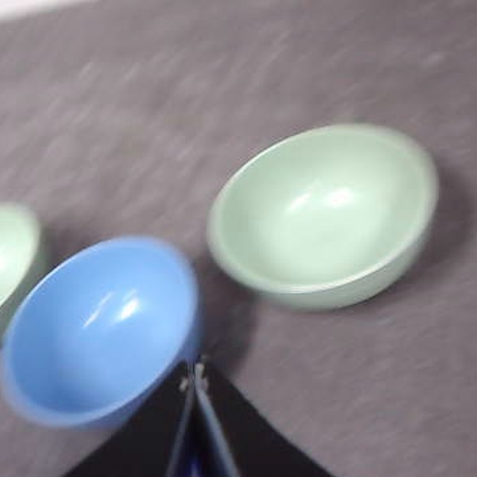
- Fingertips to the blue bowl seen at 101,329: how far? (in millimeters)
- Approx. 311 mm
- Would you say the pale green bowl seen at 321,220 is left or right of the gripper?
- Right
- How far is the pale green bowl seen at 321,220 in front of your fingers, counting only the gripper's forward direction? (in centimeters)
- Approx. 29.2 cm
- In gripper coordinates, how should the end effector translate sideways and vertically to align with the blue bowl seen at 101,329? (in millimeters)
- Left 68 mm, down 132 mm
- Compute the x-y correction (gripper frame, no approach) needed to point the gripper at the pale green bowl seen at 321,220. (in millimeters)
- Right 91 mm, down 54 mm
